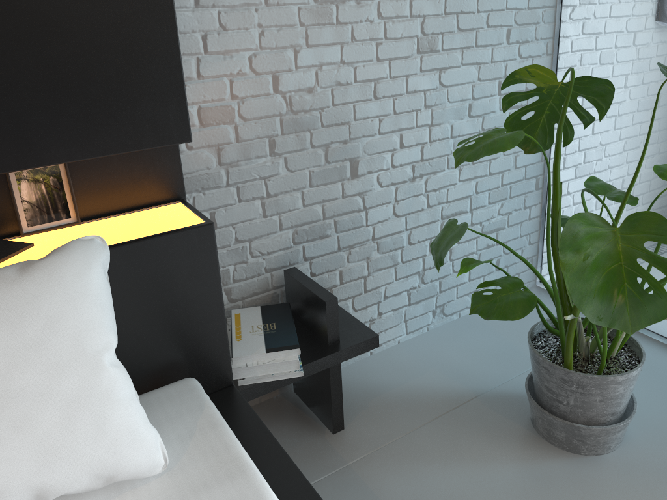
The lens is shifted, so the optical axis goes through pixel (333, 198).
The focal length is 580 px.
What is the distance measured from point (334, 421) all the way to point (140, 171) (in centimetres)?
93

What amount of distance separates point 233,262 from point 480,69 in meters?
1.09

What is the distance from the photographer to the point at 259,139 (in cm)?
164

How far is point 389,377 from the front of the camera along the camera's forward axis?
6.47 feet

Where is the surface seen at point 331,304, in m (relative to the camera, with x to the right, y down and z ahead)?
(0.00, 0.29, 1.60)

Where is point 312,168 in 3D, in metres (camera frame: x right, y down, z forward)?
(-0.06, -0.09, 1.77)

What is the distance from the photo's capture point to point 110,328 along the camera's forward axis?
1.04 meters

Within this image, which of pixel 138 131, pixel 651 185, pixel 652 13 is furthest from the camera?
pixel 651 185

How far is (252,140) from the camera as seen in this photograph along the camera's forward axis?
64.2 inches

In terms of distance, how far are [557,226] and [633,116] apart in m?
0.80

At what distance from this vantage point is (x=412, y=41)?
1850 millimetres

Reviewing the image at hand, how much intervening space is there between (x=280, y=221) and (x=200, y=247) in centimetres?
47

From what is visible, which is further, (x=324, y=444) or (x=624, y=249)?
(x=324, y=444)

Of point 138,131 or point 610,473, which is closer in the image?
point 138,131

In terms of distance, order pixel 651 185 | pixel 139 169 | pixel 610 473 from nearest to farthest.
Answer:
pixel 139 169 < pixel 610 473 < pixel 651 185

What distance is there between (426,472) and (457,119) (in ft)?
3.77

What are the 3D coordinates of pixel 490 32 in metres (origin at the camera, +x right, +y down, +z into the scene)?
(0.55, -0.58, 2.02)

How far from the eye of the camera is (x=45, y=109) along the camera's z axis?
3.81 feet

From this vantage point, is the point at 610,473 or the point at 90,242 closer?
the point at 90,242

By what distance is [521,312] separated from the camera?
1.57 m

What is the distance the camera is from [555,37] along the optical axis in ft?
7.24

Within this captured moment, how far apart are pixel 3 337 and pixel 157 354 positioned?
0.42 meters

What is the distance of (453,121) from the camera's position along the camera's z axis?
80.0 inches
